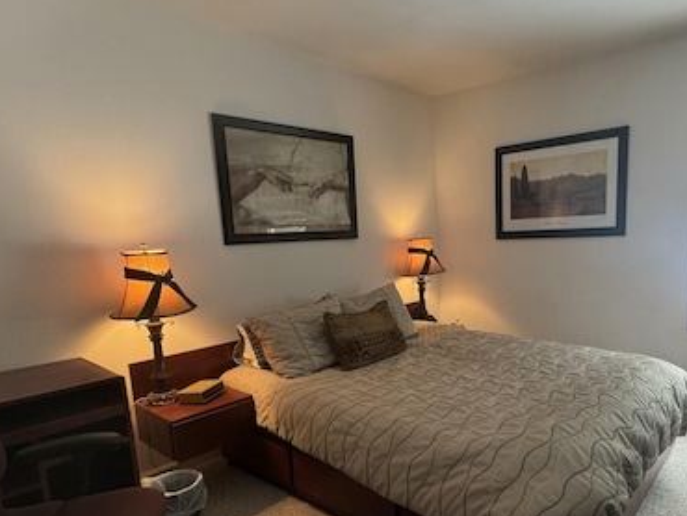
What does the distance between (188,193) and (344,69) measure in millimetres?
1491

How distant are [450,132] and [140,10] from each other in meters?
2.39

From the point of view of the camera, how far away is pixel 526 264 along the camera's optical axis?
12.0ft

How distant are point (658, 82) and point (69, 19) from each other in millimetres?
3323

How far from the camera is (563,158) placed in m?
3.38

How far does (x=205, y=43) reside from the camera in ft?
9.71

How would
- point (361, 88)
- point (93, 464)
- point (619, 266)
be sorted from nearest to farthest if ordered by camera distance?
point (93, 464) → point (619, 266) → point (361, 88)

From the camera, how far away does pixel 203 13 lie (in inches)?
113

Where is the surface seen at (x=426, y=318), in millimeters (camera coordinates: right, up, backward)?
(742, -535, -3886)

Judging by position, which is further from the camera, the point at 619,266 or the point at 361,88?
the point at 361,88

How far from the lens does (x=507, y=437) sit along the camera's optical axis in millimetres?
1509

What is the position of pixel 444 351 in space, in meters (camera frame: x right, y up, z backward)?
(0.64, -0.58, -2.72)

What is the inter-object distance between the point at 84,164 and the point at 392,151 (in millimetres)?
2139

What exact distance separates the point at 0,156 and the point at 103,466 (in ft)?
4.67

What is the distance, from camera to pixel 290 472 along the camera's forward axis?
236cm

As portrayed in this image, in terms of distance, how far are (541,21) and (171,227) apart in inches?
95.2

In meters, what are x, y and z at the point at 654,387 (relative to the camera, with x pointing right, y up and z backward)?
(1.44, -0.59, -1.85)

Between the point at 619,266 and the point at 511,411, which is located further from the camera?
the point at 619,266

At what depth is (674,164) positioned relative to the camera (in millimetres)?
2809

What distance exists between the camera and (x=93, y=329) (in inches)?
101

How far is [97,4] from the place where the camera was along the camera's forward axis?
2.66 metres

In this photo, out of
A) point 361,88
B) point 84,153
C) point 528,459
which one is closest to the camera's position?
point 528,459

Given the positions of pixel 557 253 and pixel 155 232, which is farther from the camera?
pixel 557 253
